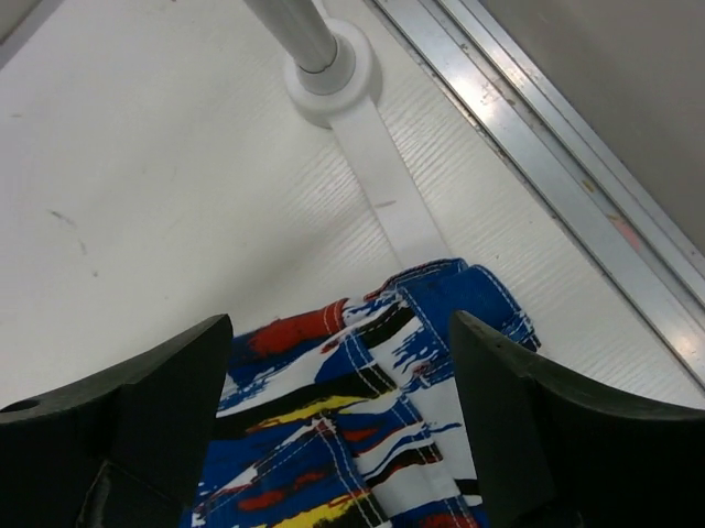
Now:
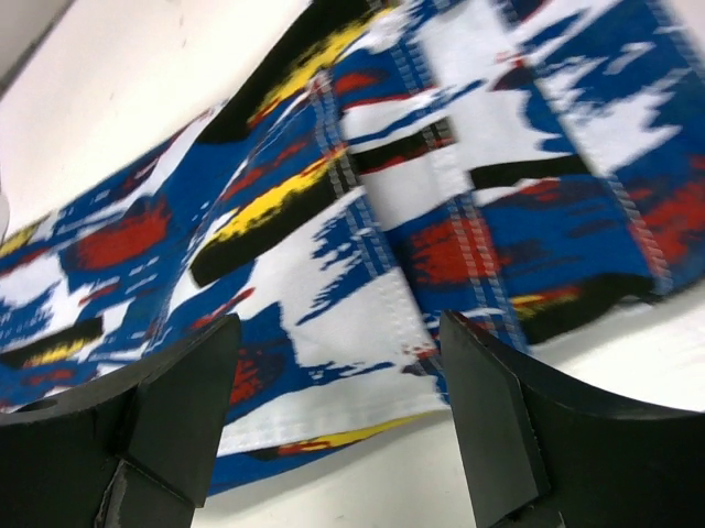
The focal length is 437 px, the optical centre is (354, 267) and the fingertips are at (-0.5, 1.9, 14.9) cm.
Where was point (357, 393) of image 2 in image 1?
out of view
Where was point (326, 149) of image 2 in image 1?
[350, 488]
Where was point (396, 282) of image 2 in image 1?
out of view
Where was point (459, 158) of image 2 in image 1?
[447, 470]
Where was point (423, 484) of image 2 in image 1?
out of view
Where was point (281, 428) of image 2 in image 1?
out of view
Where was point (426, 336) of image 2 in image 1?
out of view
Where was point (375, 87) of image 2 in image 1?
[379, 433]
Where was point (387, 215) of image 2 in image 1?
[393, 505]
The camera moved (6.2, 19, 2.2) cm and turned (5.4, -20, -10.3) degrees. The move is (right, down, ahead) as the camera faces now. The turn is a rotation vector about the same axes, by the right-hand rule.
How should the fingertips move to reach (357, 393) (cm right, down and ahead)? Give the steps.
In image 1: out of view, so can't triangulate
Depth by eye ~ 18.6 cm
Right of the camera = (x - centre x) * depth / focal length = (357 - 354) * 18.6 / 437 = 0.1 cm
Down from the camera = (y - centre y) * depth / focal length = (393 - 267) * 18.6 / 437 = 5.4 cm
From the fingertips = (right, down, depth) - fingertips = (0.1, 5.4, 18.6) - (-0.5, 1.9, 14.9) = (0.6, 3.5, 3.7) cm
Would the fingertips close on that exact spot? no
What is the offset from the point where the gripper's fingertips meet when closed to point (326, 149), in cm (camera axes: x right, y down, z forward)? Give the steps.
In image 1: (350, 488)
Lens distortion: small
Corrected for the turn = (350, 488) rotated by (-5.4, 20, 10.3) degrees = (463, 564)
Shift in y = 564 - 149 = 415 px
Pixels from centre = 564 - 267 = 297 px
Depth = (focal length * move down - pixels from centre * move ahead) / shift = (437 * 19 - 297 * 2.2) / 415 = (8303 - 653.4) / 415 = 7649.6 / 415 = 18.4 cm
Right of the camera = (x - centre x) * depth / focal length = (326 - 354) * 18.4 / 437 = -1.2 cm
Down from the camera = (y - centre y) * depth / focal length = (149 - 267) * 18.4 / 437 = -5.0 cm
From the fingertips = (right, down, depth) - fingertips = (-1.2, -5.0, 18.4) - (-0.5, 1.9, 14.9) = (-0.7, -6.9, 3.5) cm
Would the fingertips close on that exact spot? no
